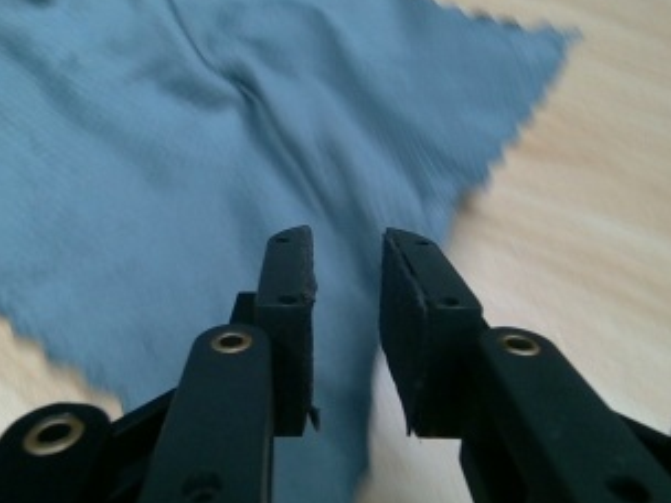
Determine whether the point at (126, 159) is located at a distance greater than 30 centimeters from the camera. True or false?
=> False.
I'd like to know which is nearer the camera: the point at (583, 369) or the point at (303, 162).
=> Going with the point at (583, 369).
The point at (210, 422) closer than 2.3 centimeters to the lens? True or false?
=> False.
